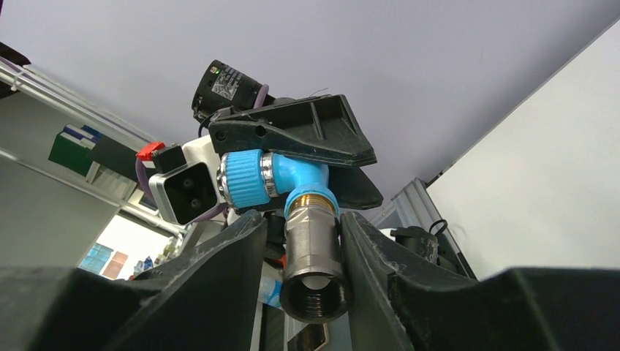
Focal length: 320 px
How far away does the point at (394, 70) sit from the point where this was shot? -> 64.3 cm
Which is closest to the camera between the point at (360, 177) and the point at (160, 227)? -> the point at (360, 177)
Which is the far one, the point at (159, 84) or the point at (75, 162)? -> the point at (75, 162)
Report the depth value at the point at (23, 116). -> 274.4 cm
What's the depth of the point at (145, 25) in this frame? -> 57.1 cm
